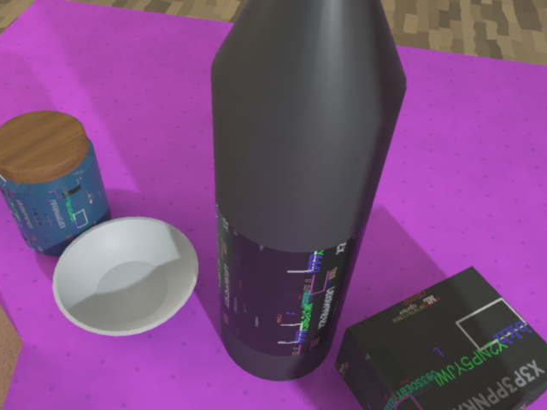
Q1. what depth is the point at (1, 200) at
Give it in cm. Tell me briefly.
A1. 48.2 centimetres or so.

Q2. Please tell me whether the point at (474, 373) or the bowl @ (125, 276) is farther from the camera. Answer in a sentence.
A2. The bowl @ (125, 276), it's more distant.

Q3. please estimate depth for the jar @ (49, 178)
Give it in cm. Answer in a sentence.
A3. That's 37.7 centimetres.

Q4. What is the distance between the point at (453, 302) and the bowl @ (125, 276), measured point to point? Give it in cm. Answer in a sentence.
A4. It's about 25.3 centimetres.

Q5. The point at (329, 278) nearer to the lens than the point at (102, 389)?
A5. yes

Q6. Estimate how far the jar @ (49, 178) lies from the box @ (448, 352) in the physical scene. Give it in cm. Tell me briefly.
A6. About 29.9 centimetres.

